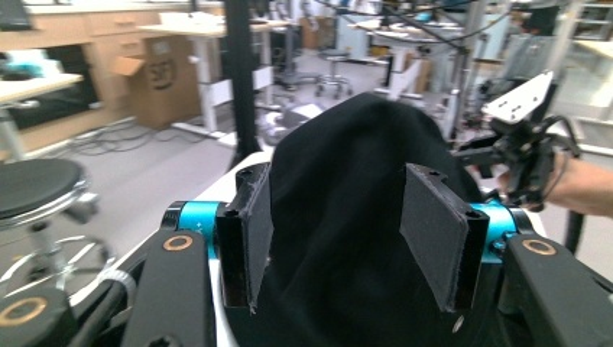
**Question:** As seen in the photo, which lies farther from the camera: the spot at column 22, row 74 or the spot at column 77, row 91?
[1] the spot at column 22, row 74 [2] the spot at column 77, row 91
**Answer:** [2]

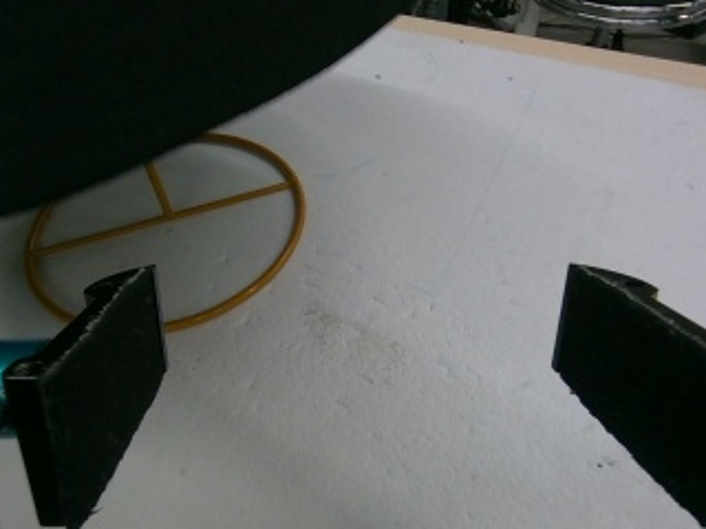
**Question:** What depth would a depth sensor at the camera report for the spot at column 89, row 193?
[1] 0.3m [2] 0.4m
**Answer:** [1]

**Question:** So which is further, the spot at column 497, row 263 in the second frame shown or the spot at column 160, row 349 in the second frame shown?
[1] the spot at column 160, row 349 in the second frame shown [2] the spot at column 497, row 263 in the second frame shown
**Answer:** [2]

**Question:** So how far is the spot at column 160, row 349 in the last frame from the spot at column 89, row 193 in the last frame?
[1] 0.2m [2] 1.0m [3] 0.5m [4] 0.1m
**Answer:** [1]

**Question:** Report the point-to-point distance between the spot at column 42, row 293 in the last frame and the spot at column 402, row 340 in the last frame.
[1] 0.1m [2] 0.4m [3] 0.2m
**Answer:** [3]

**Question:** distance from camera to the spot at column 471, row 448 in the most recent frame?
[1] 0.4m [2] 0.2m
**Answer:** [2]

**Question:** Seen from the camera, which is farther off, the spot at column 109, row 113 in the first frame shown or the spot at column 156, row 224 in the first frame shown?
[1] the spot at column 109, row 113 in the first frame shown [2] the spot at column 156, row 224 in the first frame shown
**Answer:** [1]

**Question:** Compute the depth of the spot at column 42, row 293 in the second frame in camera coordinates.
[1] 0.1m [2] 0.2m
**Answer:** [2]

